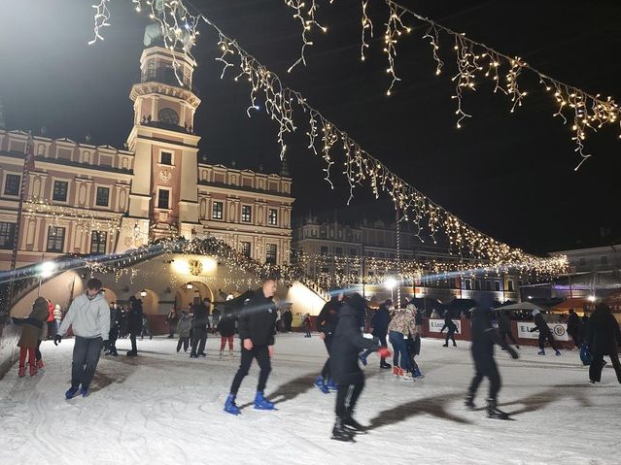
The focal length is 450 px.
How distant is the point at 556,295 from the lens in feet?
176

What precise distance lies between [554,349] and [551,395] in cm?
1088

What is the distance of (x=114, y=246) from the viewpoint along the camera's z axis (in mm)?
40713

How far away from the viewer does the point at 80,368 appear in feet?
23.7

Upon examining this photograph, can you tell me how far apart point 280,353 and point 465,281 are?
6838cm

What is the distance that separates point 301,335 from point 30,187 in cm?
2783

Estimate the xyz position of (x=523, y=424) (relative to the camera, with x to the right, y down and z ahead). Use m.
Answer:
(2.82, 2.55, 6.03)

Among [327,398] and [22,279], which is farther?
[22,279]

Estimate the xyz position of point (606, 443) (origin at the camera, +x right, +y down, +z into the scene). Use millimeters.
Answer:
(3417, 2431, 5248)

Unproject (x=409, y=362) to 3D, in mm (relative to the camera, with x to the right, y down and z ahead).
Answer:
(2242, 2946, 10240)

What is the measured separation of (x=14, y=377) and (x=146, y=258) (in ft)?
73.6

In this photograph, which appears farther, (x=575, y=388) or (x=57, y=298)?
(x=57, y=298)

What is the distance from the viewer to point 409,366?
10288mm

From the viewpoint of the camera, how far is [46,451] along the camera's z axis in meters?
4.58

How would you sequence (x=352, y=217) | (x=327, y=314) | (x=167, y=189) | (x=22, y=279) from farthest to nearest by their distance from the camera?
1. (x=352, y=217)
2. (x=167, y=189)
3. (x=22, y=279)
4. (x=327, y=314)

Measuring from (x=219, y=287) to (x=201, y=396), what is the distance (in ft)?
88.9

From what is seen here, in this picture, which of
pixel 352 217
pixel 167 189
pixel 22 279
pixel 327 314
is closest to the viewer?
pixel 327 314

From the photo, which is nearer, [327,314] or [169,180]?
[327,314]

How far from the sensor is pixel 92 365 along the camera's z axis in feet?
24.0

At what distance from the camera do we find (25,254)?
38.0 metres

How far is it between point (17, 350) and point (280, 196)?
38.6 meters

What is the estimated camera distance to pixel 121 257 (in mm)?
30437

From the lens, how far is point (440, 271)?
70.5m
